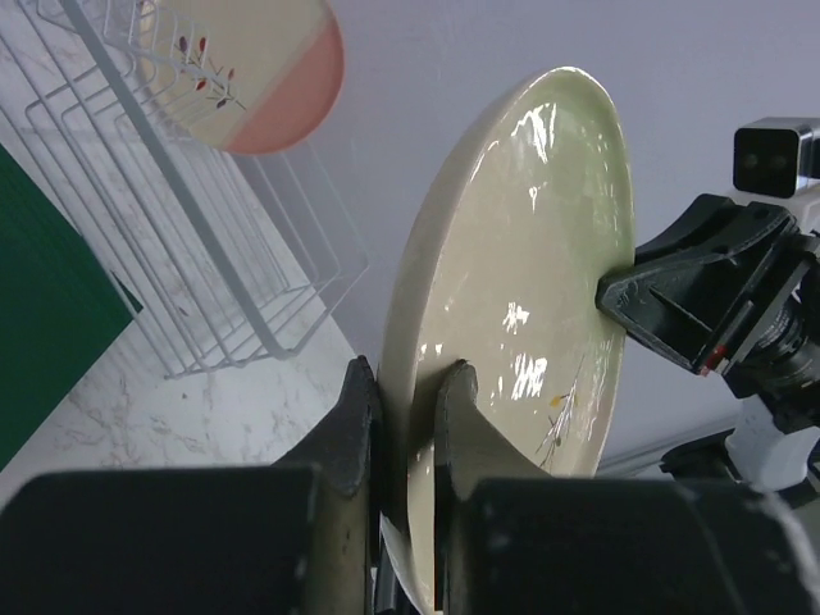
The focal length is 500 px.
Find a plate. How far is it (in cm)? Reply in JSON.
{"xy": [274, 51], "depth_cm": 53.6}
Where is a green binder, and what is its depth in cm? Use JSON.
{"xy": [64, 313], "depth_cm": 29.9}
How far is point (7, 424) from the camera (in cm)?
21.9
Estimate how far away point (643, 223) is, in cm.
73.7
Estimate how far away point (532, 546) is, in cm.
3.4
